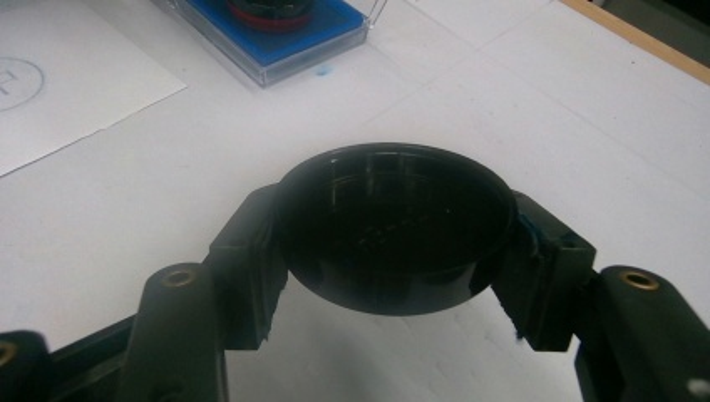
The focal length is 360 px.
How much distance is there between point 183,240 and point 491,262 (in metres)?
0.120

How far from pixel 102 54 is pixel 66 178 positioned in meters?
0.083

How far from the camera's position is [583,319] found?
7.2cm

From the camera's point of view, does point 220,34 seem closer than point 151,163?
No

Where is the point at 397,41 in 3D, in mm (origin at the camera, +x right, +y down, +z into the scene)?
(31, -114, 256)

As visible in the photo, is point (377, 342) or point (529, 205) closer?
point (529, 205)

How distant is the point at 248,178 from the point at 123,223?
5.4 cm

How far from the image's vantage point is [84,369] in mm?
62

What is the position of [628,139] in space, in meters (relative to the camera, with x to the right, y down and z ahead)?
(0.186, -0.042, 0.244)

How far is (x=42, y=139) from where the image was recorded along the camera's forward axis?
0.160 meters

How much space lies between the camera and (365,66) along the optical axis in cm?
23.3

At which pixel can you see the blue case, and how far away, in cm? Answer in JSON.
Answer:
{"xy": [330, 25], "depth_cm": 22.5}

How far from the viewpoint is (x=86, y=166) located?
15.7 cm

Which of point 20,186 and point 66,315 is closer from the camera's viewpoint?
point 66,315

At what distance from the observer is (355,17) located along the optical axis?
0.233 meters

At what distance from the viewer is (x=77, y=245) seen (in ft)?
0.454

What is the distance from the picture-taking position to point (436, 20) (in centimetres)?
28.2

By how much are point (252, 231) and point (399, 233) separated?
4.3cm

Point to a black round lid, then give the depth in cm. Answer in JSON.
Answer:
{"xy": [394, 226], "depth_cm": 10.6}
